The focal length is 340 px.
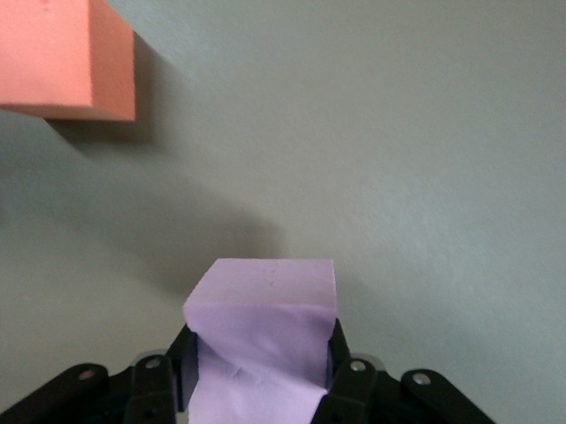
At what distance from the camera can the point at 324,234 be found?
0.810 ft

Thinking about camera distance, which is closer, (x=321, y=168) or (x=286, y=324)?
(x=286, y=324)

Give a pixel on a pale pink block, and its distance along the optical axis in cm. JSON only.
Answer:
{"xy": [265, 328], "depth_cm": 13.6}

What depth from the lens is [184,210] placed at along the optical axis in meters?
0.240

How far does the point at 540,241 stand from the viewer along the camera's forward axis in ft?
0.835

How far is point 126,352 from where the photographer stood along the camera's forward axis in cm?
25.4

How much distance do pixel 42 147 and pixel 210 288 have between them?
17.2 cm

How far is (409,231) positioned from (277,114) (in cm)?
12.7

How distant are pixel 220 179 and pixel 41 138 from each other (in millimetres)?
123

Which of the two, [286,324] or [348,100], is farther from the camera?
[348,100]

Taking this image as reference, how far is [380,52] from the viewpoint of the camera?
0.755 feet

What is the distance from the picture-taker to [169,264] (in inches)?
9.65

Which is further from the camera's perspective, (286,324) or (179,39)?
(179,39)

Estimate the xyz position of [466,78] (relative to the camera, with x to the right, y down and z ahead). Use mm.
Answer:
(125, -95, 235)

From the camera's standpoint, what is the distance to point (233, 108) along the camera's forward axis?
9.11 inches

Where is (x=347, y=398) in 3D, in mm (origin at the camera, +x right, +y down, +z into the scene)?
(17, 49, 92)

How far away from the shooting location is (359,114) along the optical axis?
0.773 ft

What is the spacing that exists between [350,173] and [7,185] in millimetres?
236
